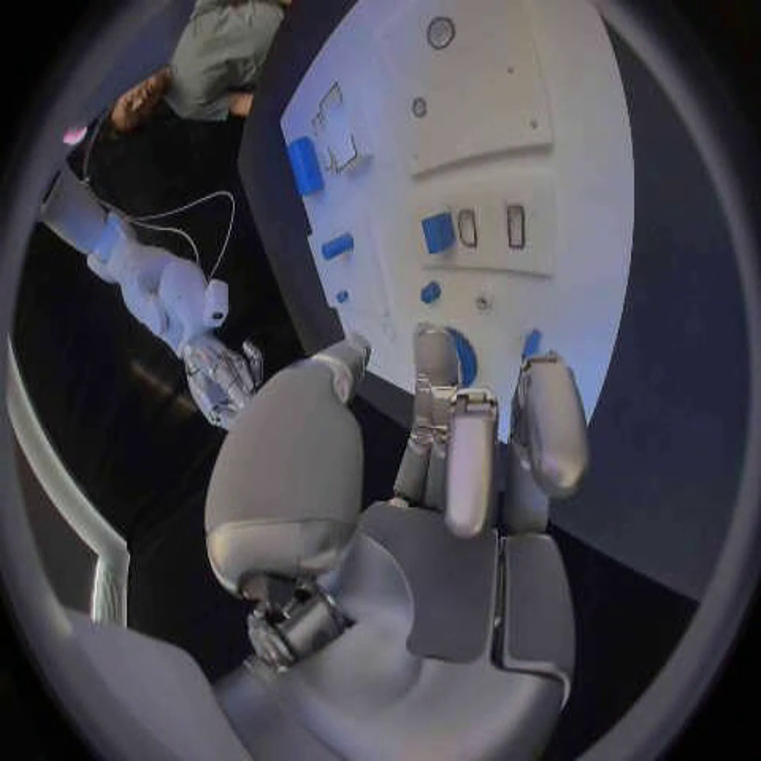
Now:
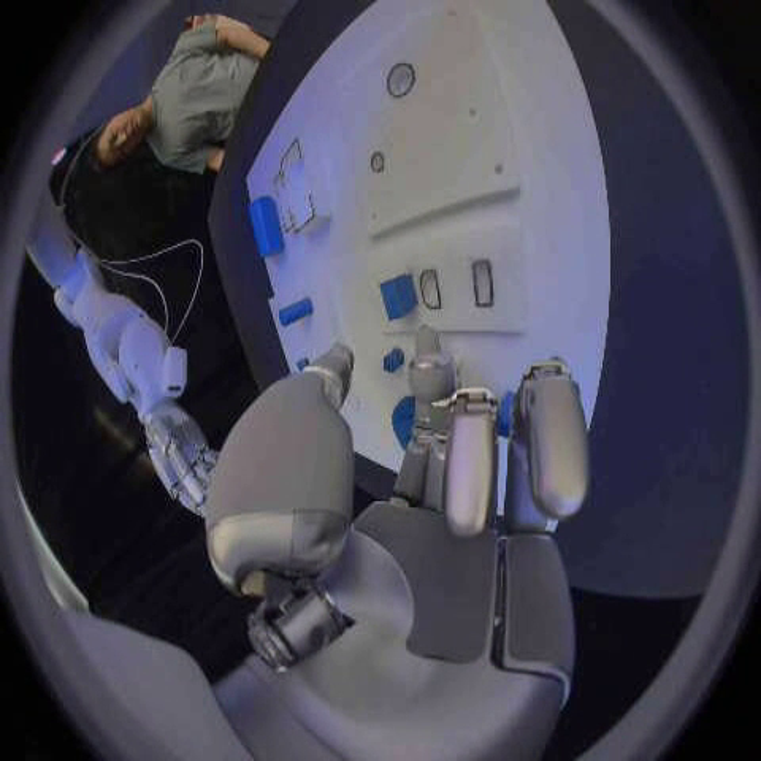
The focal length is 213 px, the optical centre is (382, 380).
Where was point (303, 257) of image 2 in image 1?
[344, 194]
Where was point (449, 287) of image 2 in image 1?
[485, 228]
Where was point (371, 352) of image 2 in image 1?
[410, 284]
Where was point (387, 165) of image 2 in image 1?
[429, 111]
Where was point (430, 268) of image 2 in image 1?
[468, 209]
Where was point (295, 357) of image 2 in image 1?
[335, 290]
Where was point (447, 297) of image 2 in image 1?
[483, 236]
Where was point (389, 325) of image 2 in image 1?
[428, 259]
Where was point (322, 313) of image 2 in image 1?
[363, 247]
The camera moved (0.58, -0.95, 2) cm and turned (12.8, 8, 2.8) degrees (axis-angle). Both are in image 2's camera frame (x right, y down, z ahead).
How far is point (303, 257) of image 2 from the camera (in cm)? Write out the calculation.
Match in image 1: (344, 194)
Lens distortion: too large to triangulate
Estimated depth ≈ 21.9 cm
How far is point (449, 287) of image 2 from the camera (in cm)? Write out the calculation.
Match in image 1: (485, 228)
Lens distortion: too large to triangulate
Estimated depth ≈ 13.4 cm
